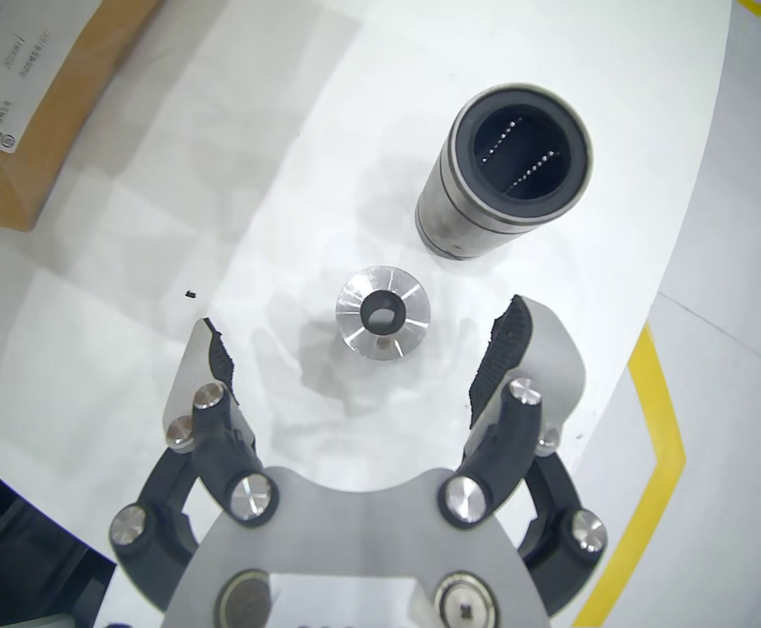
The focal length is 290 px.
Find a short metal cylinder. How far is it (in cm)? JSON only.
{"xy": [513, 164], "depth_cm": 11.7}
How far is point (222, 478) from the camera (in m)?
0.067
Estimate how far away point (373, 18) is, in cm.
16.7
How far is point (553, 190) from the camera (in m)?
0.094
